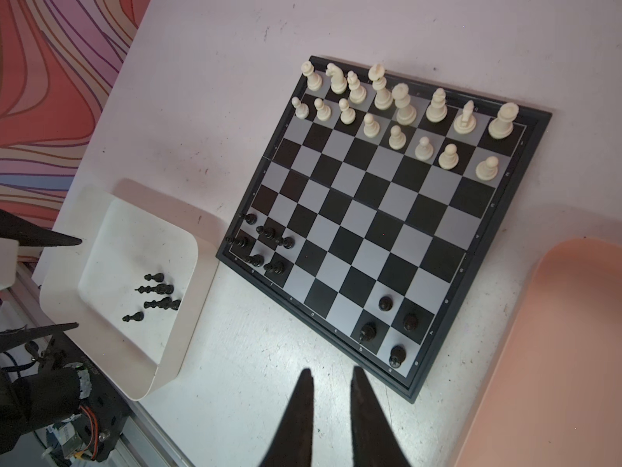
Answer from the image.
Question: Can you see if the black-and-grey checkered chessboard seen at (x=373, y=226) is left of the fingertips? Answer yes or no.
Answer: No.

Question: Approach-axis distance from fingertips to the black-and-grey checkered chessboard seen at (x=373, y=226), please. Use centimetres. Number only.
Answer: 16.3

